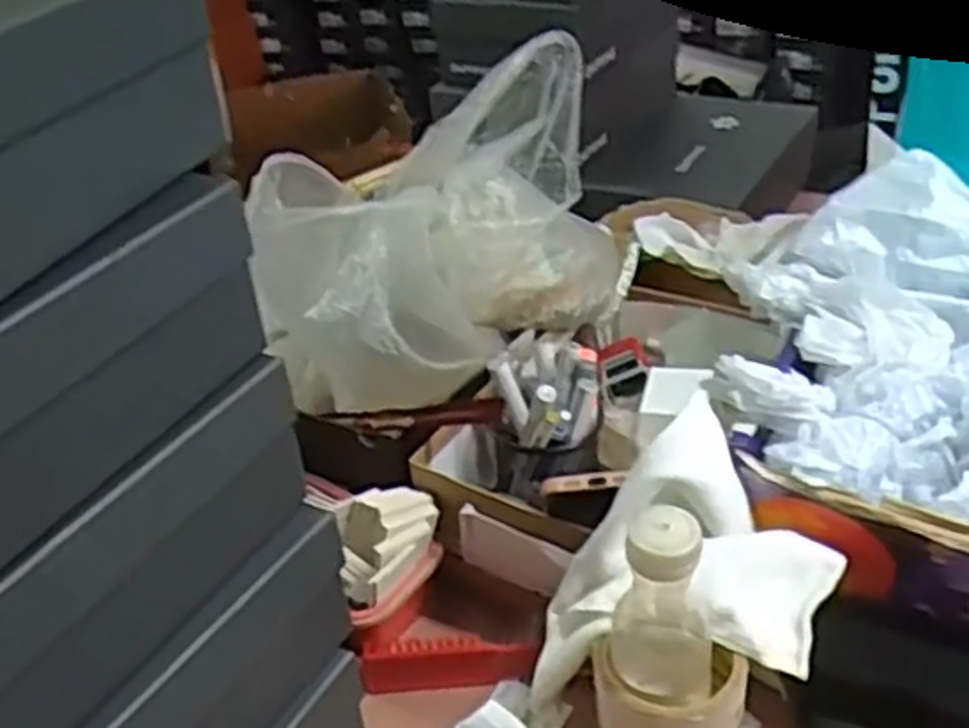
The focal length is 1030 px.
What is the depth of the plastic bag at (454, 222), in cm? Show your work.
Endpoints: (261, 321), (579, 179)
Actual size ≈ 27.9 cm
Size in pixels = √((579 − 261)² + (321 − 179)²) = 348 px
Depth = focal length × actual size ÷ size in pixels = 1030 × 27.9 ÷ 348 = 82.6 cm
